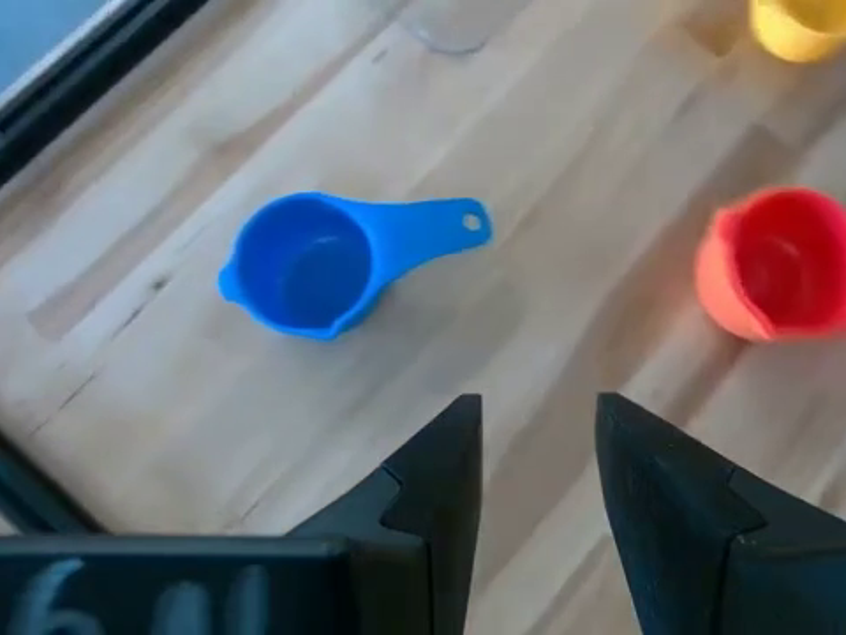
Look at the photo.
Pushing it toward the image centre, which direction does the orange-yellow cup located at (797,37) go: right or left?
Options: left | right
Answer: left
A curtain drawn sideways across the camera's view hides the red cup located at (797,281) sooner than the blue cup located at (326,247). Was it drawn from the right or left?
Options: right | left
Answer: right
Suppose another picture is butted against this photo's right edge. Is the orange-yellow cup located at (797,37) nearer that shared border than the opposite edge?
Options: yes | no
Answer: yes
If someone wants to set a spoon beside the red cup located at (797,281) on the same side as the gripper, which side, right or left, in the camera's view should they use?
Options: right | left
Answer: left
